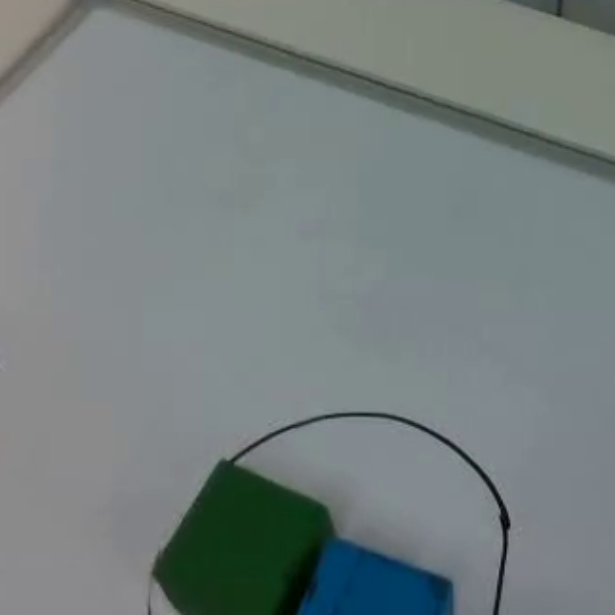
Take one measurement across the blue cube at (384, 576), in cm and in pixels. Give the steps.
True size: about 4.6 cm
Edges: (315, 576), (442, 576)
Size in pixels = 442 - 315 = 127 px
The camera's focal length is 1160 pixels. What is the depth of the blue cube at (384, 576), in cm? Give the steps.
Depth = focal length * true size / size in pixels = 1160 * 4.6 / 127 = 42.0 cm
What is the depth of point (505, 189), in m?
0.590
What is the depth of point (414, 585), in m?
0.420
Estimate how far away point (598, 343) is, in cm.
53.3
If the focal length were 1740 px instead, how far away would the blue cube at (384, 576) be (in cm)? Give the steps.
Depth = focal length * true size / size in pixels = 1740 * 4.6 / 127 = 63.0 cm
